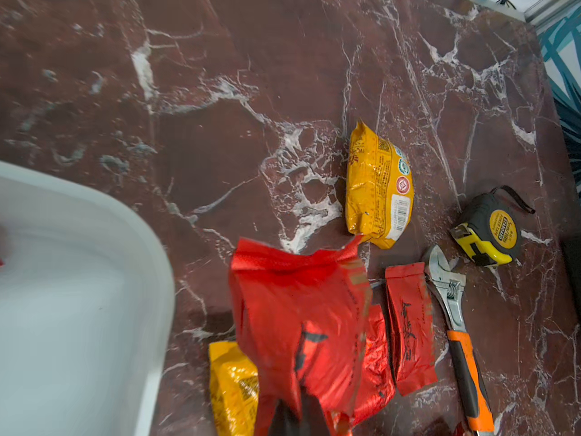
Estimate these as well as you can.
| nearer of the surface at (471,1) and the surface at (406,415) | The surface at (406,415). |
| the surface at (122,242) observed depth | 0.16 metres. |
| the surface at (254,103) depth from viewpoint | 0.26 metres. |
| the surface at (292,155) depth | 0.27 metres. |
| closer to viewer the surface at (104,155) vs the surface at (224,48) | The surface at (104,155). |
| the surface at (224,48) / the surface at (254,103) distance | 0.05 metres. |
